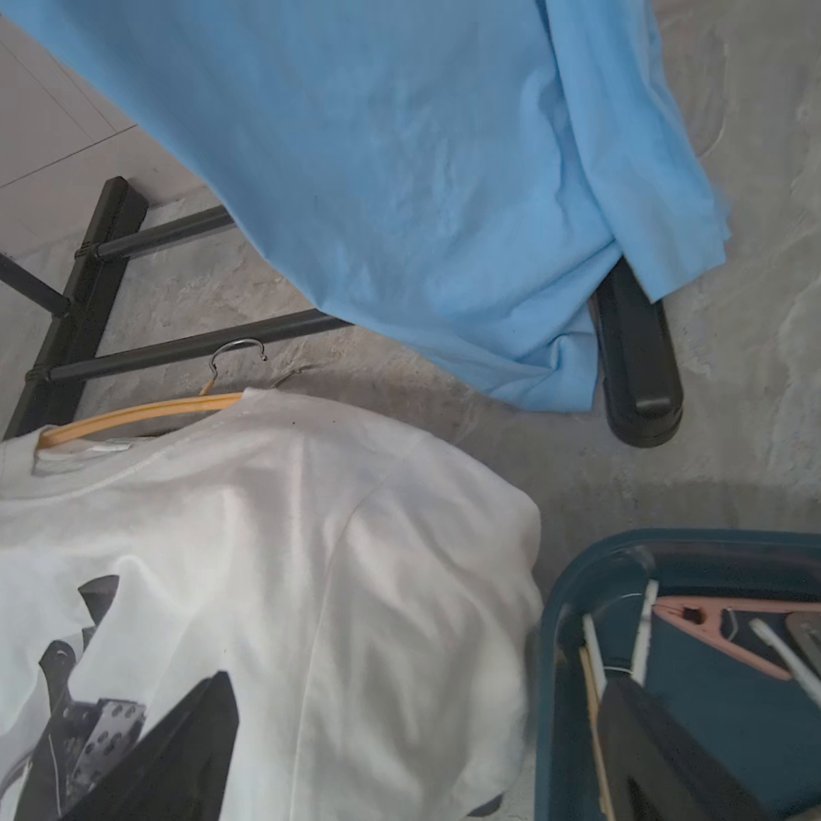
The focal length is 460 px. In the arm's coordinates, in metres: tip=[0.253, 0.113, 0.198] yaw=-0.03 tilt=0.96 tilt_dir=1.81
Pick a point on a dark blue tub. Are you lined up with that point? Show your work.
Dark blue tub: pixel (771, 551)
Where the gripper would land if lowered straight down: (516, 688)
Offset right in the picture ≈ 0.109 m
Offset up in the picture ≈ 0.049 m
Picture right, in the arm's axes = (cos(yaw), sin(yaw)) = (cos(-0.03), sin(-0.03)) = (1.000, -0.030)
Picture up, in the arm's axes = (-sin(yaw), cos(yaw)) = (0.030, 1.000)
Move = offset right * picture right + offset up * picture up = 0.109 * (1.000, -0.030) + 0.049 * (0.030, 1.000) = (0.110, 0.046) m
New position = tip + move = (0.253, 0.113) + (0.110, 0.046) = (0.363, 0.159) m
Length of the move = sqrt(0.110^2 + 0.046^2) = 0.119 m
Lined up (within 0.02 m)? 0.119 >= 0.02, so no
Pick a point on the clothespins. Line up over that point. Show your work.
Clothespins: pixel (712, 616)
Where the gripper would land if lowered straight down: (516, 688)
Offset right in the picture ≈ 0.089 m
Offset up in the picture ≈ 0.030 m
Picture right, in the arm's axes = (cos(yaw), sin(yaw)) = (cos(-0.03), sin(-0.03)) = (1.000, -0.030)
Picture up, in the arm's axes = (-sin(yaw), cos(yaw)) = (0.030, 1.000)
Move = offset right * picture right + offset up * picture up = 0.089 * (1.000, -0.030) + 0.030 * (0.030, 1.000) = (0.090, 0.027) m
New position = tip + move = (0.253, 0.113) + (0.090, 0.027) = (0.343, 0.140) m
Length of the move = sqrt(0.090^2 + 0.027^2) = 0.094 m
Lined up before the move (within 0.02 m)? 0.094 >= 0.02, so no
